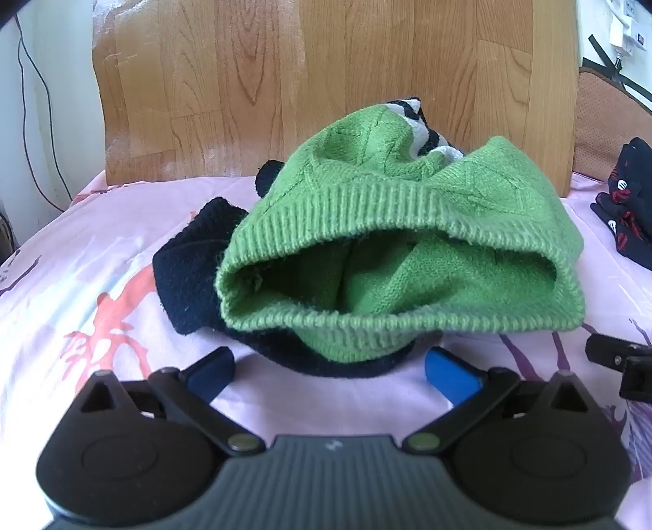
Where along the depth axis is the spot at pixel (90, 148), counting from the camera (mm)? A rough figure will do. The spot at pixel (90, 148) sits about 384 millimetres away.
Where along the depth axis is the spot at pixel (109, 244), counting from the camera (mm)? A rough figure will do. The spot at pixel (109, 244) sits about 255 millimetres away.
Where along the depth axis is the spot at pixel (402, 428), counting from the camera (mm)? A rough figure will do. The spot at pixel (402, 428) sits about 120 millimetres away.
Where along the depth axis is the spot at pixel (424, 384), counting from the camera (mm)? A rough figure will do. The spot at pixel (424, 384) sits about 137 millimetres away.
